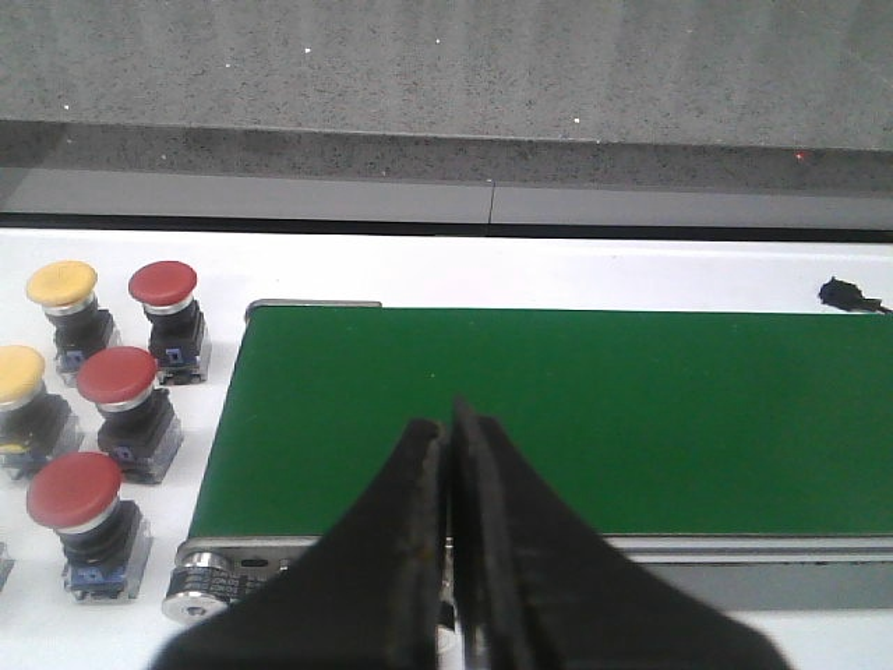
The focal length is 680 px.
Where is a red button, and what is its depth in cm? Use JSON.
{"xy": [76, 487], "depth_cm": 30.6}
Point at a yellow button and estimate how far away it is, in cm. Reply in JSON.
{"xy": [63, 282], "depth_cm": 40.8}
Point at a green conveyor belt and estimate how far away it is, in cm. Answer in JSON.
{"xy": [667, 422], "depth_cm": 35.6}
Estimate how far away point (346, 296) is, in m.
0.522
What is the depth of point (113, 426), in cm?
37.5
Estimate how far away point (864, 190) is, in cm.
56.8
